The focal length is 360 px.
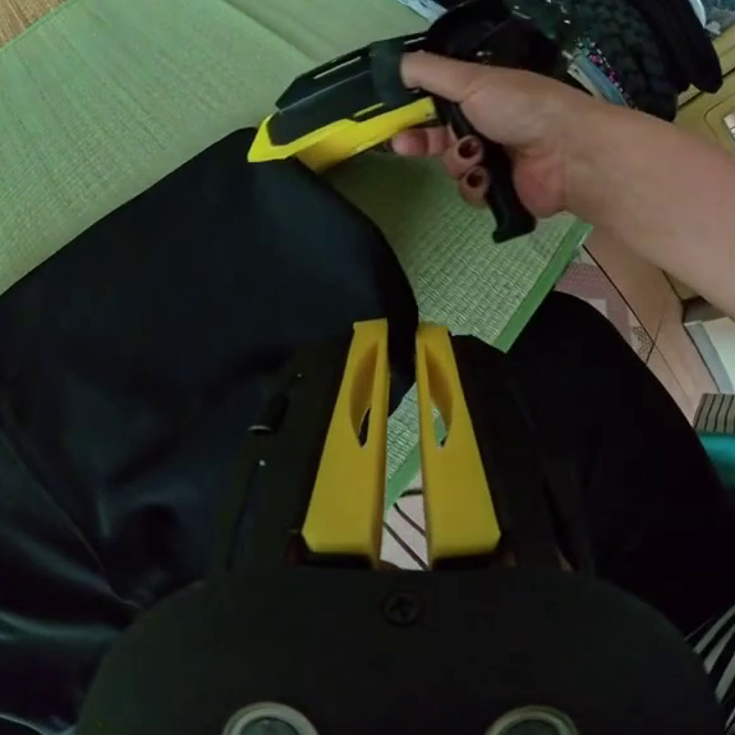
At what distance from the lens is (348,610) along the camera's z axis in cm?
5.0

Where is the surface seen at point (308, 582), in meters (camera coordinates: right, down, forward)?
(-0.010, 0.036, 0.055)

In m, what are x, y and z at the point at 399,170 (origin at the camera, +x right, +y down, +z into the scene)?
(0.032, -0.213, 0.355)

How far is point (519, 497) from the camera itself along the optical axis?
69mm

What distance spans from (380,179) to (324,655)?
388 mm

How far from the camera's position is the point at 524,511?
6.6 centimetres

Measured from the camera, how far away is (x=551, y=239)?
14.93 inches

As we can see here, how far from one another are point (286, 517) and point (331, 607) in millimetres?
23

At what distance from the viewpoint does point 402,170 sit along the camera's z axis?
1.167 ft

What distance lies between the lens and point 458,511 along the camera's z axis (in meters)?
0.069

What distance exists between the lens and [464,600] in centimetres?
5.0

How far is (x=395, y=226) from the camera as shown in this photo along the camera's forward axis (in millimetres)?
346

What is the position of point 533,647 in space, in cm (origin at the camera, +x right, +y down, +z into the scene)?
(2.4, 4.4, 4.2)

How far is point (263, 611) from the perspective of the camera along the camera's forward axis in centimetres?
5.1
